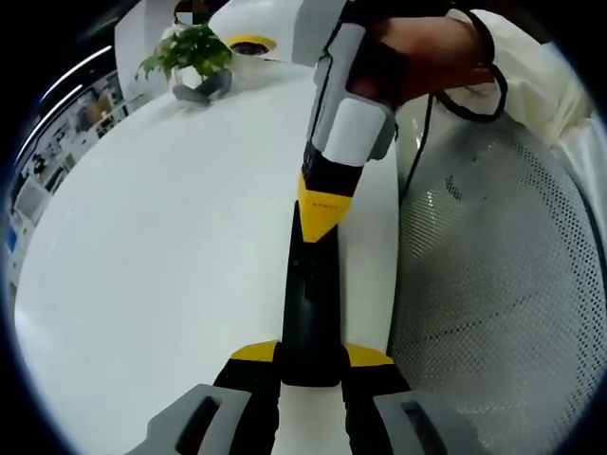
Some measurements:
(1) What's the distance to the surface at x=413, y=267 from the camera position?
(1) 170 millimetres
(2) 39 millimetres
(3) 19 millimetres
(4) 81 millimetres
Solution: (1) 170 millimetres
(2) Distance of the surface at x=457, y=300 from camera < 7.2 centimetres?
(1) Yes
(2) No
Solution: (2) No
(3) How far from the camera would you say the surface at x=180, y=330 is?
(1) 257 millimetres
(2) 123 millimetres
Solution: (2) 123 millimetres
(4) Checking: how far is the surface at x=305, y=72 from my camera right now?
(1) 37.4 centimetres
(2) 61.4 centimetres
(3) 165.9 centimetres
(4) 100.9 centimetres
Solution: (2) 61.4 centimetres
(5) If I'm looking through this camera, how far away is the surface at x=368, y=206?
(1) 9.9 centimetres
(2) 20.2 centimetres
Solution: (2) 20.2 centimetres
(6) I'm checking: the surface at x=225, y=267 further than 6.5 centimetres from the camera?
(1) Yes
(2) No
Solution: (1) Yes
